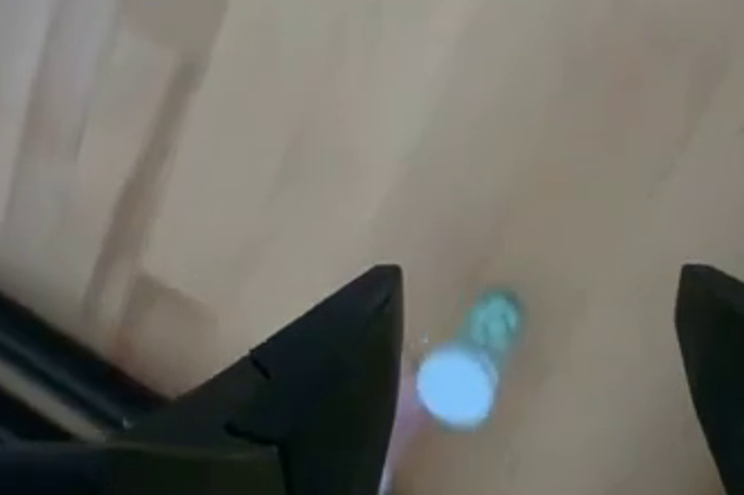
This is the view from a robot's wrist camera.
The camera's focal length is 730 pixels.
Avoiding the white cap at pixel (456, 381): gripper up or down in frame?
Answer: up
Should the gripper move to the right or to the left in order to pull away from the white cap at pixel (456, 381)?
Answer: right
